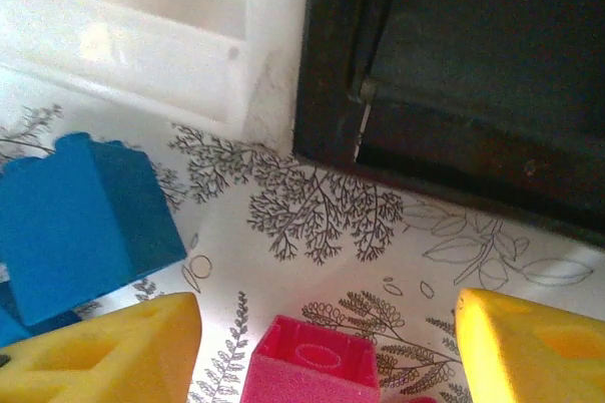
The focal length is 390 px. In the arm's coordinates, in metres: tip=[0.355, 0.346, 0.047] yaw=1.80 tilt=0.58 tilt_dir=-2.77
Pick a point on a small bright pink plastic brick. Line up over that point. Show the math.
Small bright pink plastic brick: pixel (304, 362)
Going straight down, the gripper lands at: (336, 288)
Offset right in the image ≈ -0.006 m
Offset up in the image ≈ -0.014 m
Image right, in the arm's axes = (cos(yaw), sin(yaw)) = (cos(1.80), sin(1.80)) = (-0.227, 0.974)
Image up, in the arm's axes = (-sin(yaw), cos(yaw)) = (-0.974, -0.227)
Move = offset right × image right + offset up × image up = -0.006 × (-0.227, 0.974) + (-0.014) × (-0.974, -0.227) = (0.015, -0.003) m
Target = tip + move = (0.355, 0.346) + (0.015, -0.003) = (0.370, 0.343) m
Length of the move = √(0.015² + (-0.003)²) = 0.015 m
Lined up already (within 0.02 m)? 0.015 < 0.02, so yes
